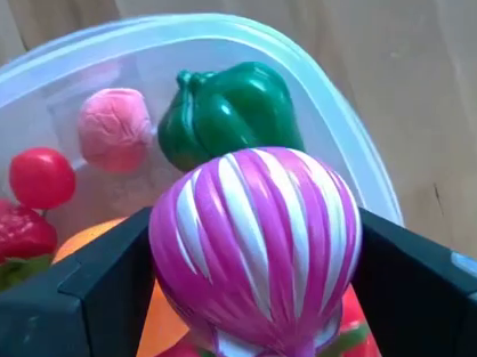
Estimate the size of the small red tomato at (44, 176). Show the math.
Real size ≈ 2.2 cm
Opposite edges: (13, 192), (69, 164)
Apparent size = √((69 − 13)² + (192 − 164)²) = 63 px
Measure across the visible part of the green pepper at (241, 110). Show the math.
Real size ≈ 4.5 cm
Opposite edges: (159, 125), (291, 102)
Apparent size = √((291 − 159)² + (125 − 102)²) = 134 px
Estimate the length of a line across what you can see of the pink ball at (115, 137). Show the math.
Real size ≈ 3.2 cm
Opposite edges: (115, 88), (115, 172)
Apparent size = 172 − 88 = 84 px
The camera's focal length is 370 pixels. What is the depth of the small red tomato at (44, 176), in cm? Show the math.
Distance = focal length × real size ÷ apparent size = 370 × 2.2 ÷ 63 = 12.9 cm
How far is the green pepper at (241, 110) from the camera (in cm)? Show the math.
Distance = focal length × real size ÷ apparent size = 370 × 4.5 ÷ 134 = 12.4 cm
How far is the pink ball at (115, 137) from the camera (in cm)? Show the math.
Distance = focal length × real size ÷ apparent size = 370 × 3.2 ÷ 84 = 14.1 cm
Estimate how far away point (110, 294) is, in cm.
7.0
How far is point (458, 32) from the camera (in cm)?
16.9
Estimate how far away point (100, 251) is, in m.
0.07
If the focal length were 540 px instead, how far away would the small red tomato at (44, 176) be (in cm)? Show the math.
Distance = focal length × real size ÷ apparent size = 540 × 2.2 ÷ 63 = 18.9 cm
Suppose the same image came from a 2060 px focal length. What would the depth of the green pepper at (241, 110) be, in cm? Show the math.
Distance = focal length × real size ÷ apparent size = 2060 × 4.5 ÷ 134 = 69.2 cm
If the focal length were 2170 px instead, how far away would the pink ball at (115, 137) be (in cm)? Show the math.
Distance = focal length × real size ÷ apparent size = 2170 × 3.2 ÷ 84 = 82.7 cm
